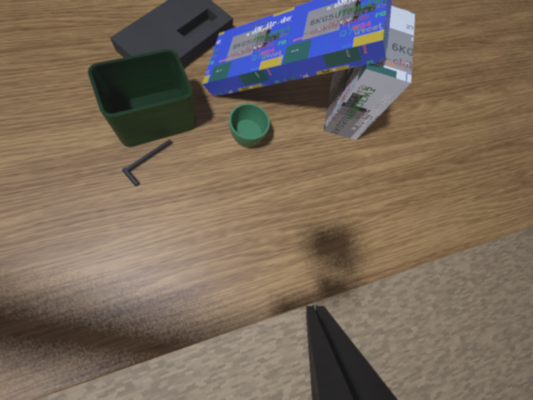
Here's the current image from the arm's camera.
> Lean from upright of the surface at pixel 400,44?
90 deg
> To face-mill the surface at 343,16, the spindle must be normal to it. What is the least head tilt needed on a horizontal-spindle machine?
52 deg
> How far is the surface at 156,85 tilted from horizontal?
90 deg
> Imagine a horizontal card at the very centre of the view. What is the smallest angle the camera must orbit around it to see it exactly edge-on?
71 deg
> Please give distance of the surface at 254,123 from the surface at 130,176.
0.16 metres
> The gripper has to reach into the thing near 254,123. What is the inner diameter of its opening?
0.04 metres
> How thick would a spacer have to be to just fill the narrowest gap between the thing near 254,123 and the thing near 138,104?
0.04 metres
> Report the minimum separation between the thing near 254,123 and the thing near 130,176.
0.07 metres
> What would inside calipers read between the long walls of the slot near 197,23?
0.02 metres
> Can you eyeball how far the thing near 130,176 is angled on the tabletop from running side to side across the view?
42 deg
